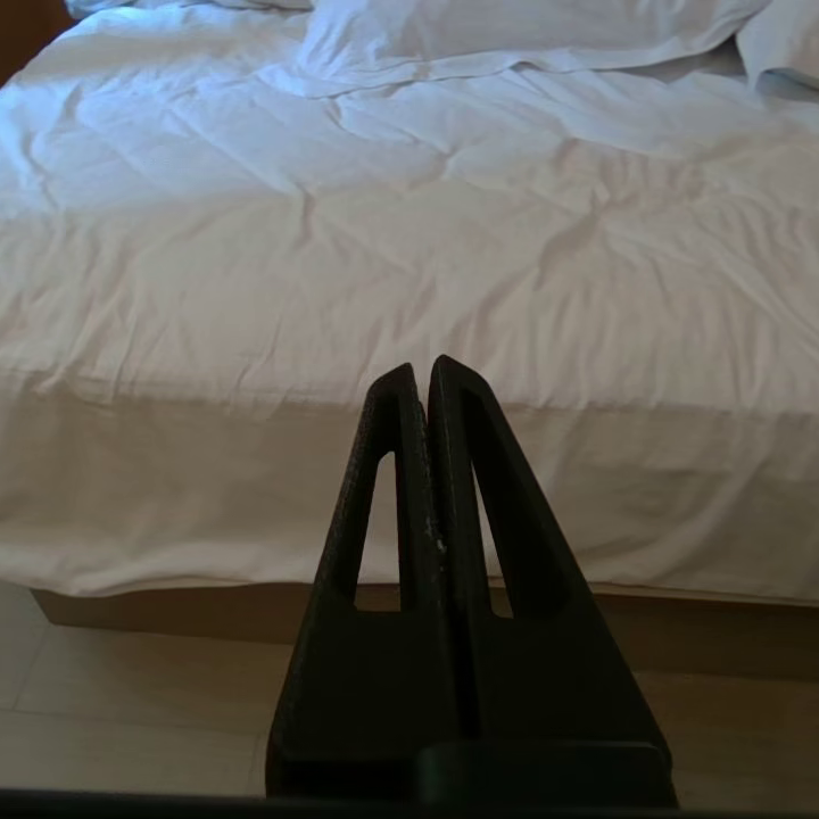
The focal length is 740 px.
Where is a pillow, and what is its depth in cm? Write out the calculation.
Position in the image: (380, 41)
Endpoints: (300, 48), (712, 48)
Span in the image = 712 - 300 = 412 px
Physical span ~ 60.3 cm
Depth = focal length * physical span / span in the image = 740 * 60.3 / 412 = 108.3 cm
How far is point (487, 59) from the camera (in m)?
1.084
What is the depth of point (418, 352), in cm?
63.6
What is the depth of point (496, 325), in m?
0.657
